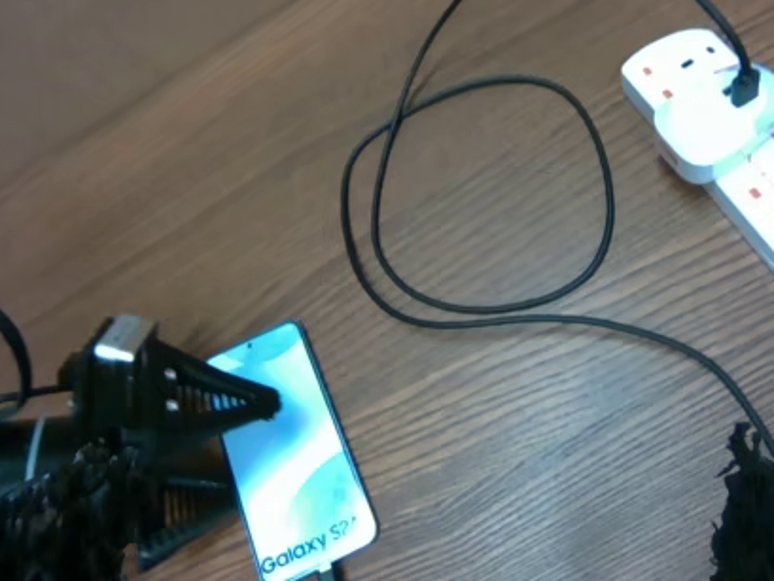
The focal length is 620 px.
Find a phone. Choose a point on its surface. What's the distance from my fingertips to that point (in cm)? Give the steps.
Where the fingertips would meet: at (434, 486), depth ~ 9.5 cm
Phone: at (303, 498), depth ~ 39.0 cm
Forward = object depth - fingertip depth = 39.0 - 9.5 = 29.5 cm
Right of the fingertips ~ -8.4 cm
Down from the fingertips ~ 11.7 cm
Distance = sqrt(forward**2 + right**2 + down**2) = sqrt(29.5**2 + (-8.4)**2 + 11.7**2) = 32.8 cm
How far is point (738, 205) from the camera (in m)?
0.355
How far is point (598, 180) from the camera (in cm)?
41.3
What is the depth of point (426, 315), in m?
0.417
